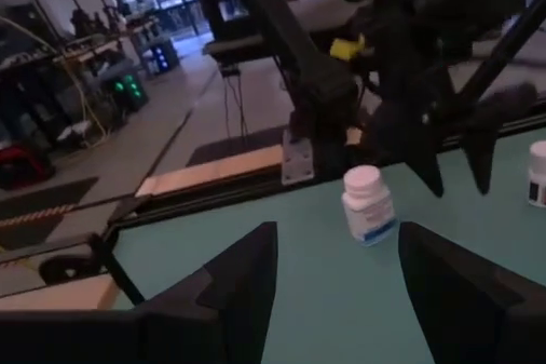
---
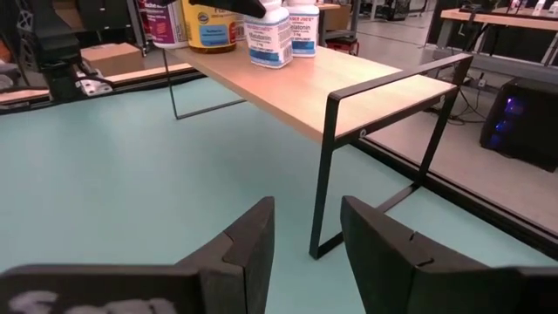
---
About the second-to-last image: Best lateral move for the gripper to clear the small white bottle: left.
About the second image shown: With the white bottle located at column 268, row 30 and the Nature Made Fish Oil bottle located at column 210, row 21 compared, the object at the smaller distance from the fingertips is the white bottle.
